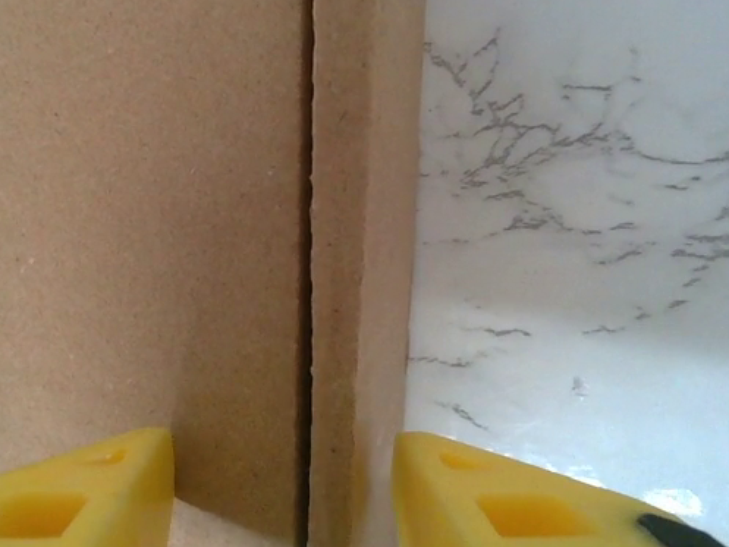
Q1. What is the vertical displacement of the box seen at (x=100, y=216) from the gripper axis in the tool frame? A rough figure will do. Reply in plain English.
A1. Moving 0.03 m up aligns it.

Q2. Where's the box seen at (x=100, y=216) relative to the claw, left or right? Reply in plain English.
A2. Left, as far as I can tell.

